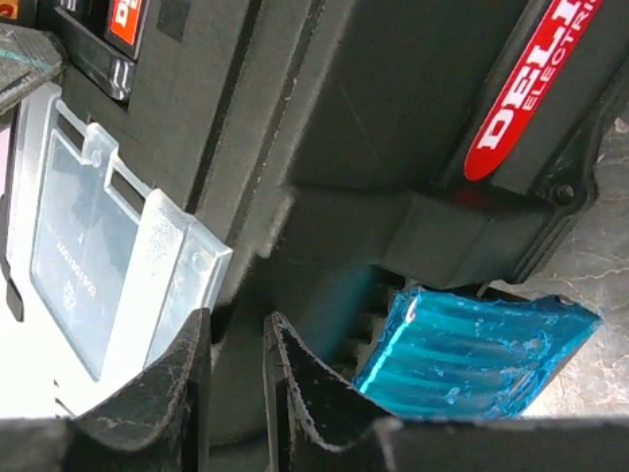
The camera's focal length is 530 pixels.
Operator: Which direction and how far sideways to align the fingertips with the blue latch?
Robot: Right: 8.1 cm
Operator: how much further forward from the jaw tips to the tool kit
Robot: 2.2 cm
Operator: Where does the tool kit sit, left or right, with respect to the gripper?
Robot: Right
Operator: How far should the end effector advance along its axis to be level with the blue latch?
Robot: 0.6 cm
